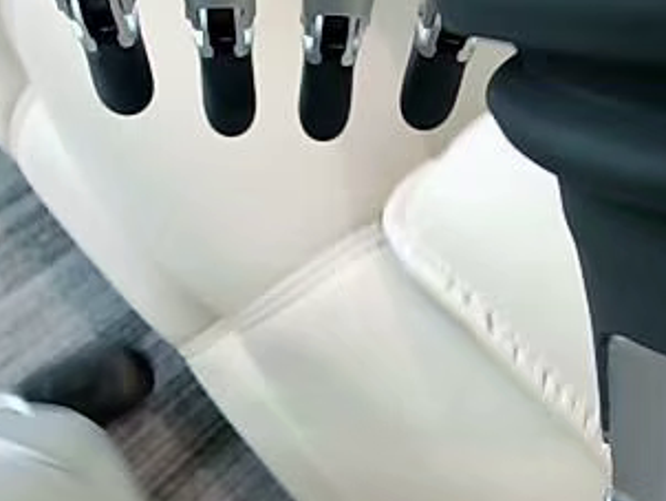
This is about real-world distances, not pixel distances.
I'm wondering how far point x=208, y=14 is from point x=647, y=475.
0.125 m
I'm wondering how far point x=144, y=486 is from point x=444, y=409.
0.390 m
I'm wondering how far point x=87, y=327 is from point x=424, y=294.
0.421 m
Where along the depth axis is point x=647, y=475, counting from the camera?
0.078 m
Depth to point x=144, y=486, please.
0.562 m
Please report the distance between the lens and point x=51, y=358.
0.569 m
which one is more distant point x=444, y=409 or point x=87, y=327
point x=87, y=327
